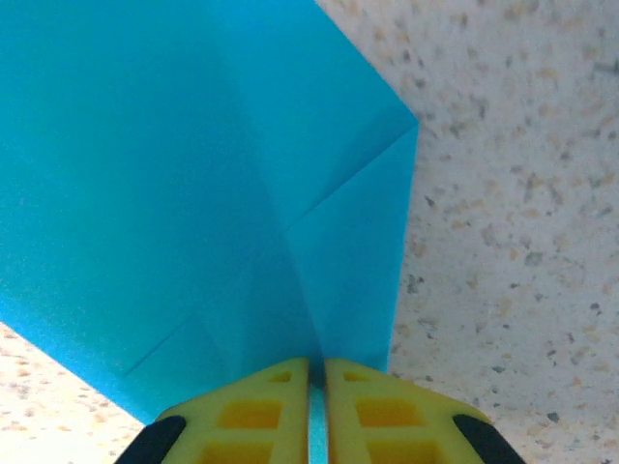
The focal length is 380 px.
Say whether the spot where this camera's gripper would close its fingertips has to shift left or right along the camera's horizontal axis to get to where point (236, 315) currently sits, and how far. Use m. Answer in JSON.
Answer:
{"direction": "left", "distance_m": 0.020}

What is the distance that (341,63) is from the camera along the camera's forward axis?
76mm

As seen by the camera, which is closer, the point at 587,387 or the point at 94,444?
the point at 587,387

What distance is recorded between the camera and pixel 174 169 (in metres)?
0.086

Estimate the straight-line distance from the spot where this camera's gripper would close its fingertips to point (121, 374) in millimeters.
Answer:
54

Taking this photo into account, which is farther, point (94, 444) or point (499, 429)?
point (94, 444)

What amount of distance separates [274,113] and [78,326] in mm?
77

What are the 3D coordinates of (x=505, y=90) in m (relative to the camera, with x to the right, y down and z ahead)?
(0.038, -0.028, 0.073)

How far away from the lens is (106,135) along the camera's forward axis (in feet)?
0.283

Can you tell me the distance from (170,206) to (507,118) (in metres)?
0.075

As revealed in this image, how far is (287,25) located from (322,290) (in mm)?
57

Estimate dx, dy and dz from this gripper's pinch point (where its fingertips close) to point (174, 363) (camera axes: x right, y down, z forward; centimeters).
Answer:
(-3.7, -0.1, 0.6)

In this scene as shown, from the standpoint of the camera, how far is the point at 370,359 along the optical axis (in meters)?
0.090

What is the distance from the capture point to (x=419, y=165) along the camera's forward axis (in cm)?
7.9

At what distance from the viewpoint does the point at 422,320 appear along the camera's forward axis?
0.087 meters

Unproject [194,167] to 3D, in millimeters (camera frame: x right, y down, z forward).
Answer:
(-26, -15, 85)

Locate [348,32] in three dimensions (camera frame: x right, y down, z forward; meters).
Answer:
(0.007, -0.040, 0.075)

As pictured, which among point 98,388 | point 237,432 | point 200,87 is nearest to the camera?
point 237,432

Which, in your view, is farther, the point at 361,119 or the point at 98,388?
the point at 98,388

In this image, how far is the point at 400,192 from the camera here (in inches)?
3.15

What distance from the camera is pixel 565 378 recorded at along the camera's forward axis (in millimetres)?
86

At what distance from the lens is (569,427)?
0.089m

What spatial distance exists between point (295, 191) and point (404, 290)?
3.3 cm

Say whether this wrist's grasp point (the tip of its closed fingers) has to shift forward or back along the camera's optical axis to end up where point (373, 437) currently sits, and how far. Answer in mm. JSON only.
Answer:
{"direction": "back", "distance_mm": 34}

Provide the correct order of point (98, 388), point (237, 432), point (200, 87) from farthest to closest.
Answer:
point (98, 388)
point (200, 87)
point (237, 432)

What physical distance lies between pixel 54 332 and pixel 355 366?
0.271ft
